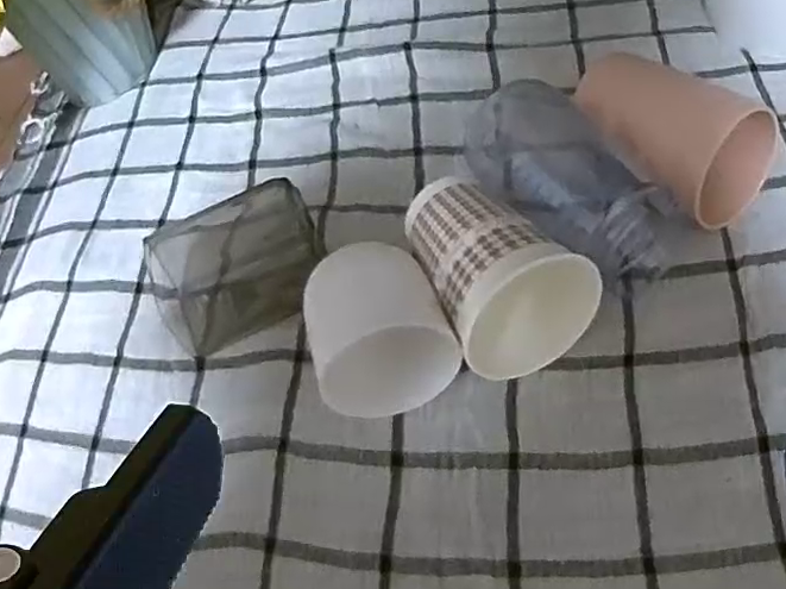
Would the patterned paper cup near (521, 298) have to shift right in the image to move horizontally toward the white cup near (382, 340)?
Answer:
no
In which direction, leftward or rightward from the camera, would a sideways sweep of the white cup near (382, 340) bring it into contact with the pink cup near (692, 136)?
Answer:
rightward
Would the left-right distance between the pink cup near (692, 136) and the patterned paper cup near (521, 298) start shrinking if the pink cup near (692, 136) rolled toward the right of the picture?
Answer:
no
